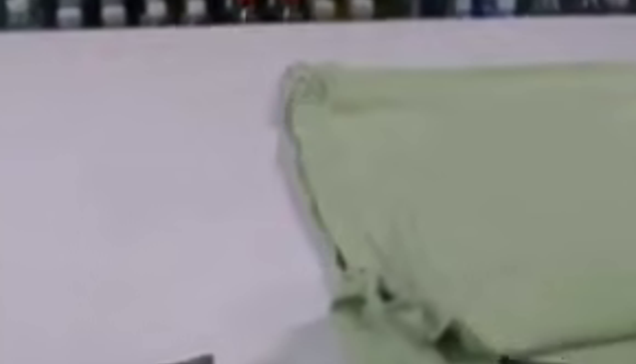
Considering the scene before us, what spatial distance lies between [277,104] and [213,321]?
188 mm

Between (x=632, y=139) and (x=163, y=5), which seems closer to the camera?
(x=632, y=139)

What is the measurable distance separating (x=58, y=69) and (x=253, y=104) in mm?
138

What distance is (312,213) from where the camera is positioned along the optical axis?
0.348 meters

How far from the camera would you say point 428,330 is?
0.288 metres

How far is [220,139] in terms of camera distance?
0.405 meters

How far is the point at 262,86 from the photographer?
459mm

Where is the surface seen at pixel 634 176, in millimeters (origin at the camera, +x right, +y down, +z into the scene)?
(168, -3, 380)

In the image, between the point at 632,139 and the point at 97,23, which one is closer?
the point at 632,139

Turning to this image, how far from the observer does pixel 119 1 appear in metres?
1.255

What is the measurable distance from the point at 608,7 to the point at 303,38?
1.015 m

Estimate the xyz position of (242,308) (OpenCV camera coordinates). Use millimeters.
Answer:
(-31, 51, 293)

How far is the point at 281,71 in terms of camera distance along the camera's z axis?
18.89 inches

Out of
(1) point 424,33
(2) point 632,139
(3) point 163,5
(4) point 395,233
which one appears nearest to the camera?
(4) point 395,233

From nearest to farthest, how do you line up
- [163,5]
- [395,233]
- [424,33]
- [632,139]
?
[395,233], [632,139], [424,33], [163,5]

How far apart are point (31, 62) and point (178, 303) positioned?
26.1 cm

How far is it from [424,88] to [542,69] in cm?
8.8

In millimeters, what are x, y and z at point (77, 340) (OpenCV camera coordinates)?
(-92, 61, 276)

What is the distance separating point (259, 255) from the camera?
0.322 metres

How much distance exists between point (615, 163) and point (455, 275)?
137 millimetres

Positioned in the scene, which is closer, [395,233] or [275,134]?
[395,233]

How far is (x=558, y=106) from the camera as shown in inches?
17.25

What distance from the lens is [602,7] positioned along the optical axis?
1.344 m
